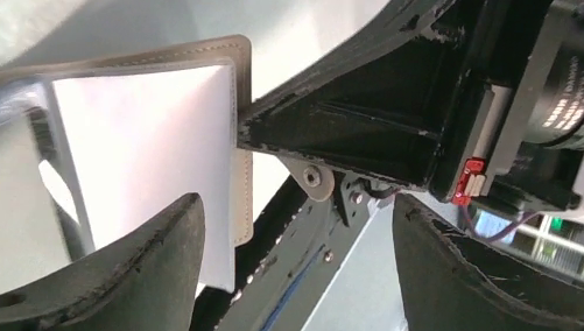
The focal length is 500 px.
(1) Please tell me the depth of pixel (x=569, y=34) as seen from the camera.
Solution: 18.6 centimeters.
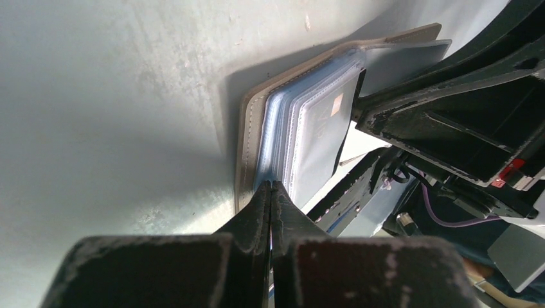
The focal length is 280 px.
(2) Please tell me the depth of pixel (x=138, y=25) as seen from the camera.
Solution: 6.9 centimeters.
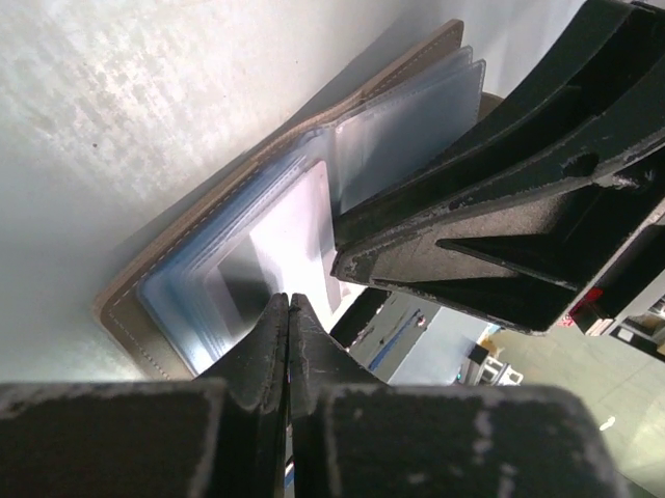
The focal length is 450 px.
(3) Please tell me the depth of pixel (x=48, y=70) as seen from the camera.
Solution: 7.3 centimeters.
